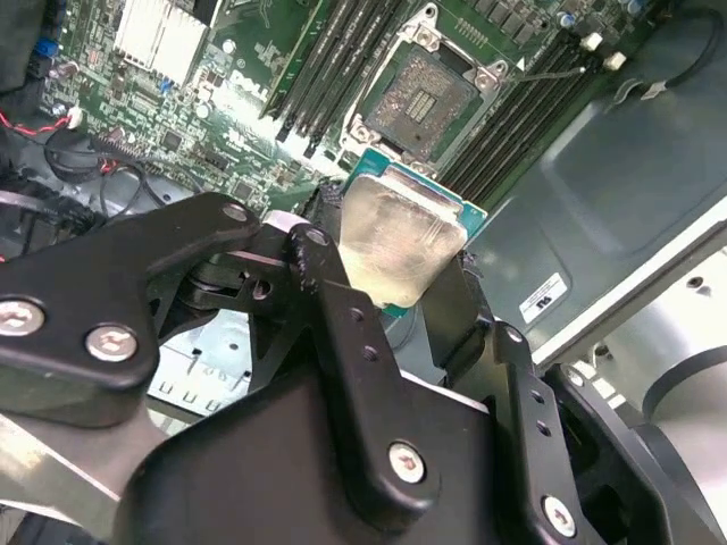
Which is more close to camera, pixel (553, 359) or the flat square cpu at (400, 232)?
flat square cpu at (400, 232)

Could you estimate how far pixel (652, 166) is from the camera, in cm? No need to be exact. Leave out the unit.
22

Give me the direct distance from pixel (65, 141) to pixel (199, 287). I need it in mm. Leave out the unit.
287

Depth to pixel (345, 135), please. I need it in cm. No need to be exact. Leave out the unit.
31

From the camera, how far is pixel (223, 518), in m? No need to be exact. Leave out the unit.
0.05

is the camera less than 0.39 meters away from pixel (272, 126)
Yes.

